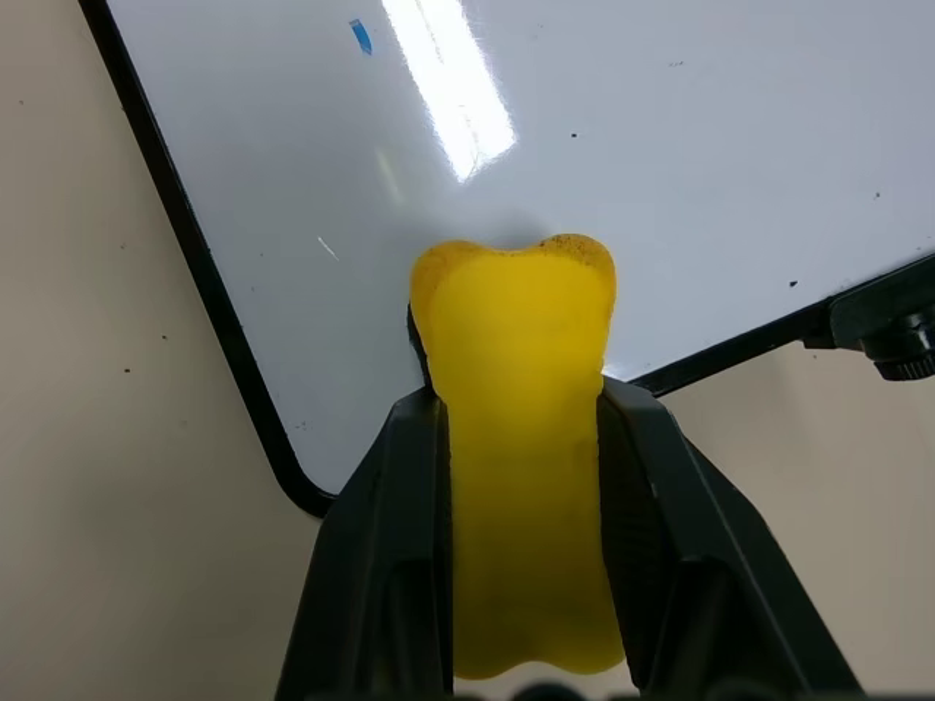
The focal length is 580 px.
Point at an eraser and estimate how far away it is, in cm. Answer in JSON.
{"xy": [514, 425], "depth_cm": 8.5}
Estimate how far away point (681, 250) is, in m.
0.108
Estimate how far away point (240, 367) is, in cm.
10.3
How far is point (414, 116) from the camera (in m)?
0.104
